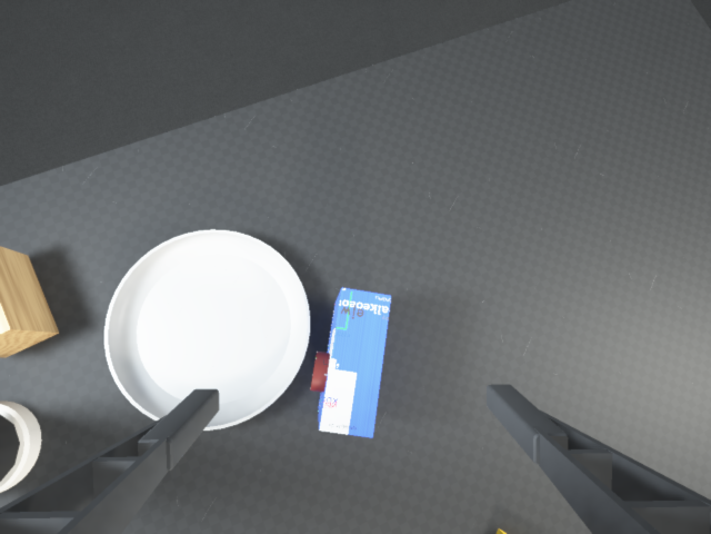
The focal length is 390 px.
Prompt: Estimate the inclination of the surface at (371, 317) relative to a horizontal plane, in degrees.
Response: 0°

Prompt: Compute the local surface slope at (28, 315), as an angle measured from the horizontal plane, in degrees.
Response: 90°

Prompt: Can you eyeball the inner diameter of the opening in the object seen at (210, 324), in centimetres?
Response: 20.7 centimetres

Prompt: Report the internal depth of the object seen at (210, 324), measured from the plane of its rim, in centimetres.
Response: 2.3 centimetres

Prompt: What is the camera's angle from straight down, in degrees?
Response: 14°

